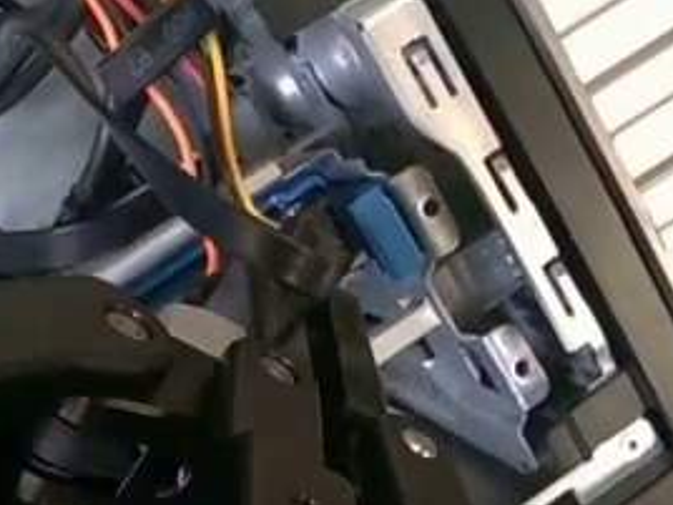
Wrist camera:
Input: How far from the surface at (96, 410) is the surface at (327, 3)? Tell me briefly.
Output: Around 93 millimetres, point to point.
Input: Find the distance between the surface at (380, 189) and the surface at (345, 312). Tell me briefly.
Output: roughly 43 millimetres
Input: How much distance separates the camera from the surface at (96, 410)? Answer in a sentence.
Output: The surface at (96, 410) sits about 105 millimetres away.
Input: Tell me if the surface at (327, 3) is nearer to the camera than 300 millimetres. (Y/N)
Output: Y
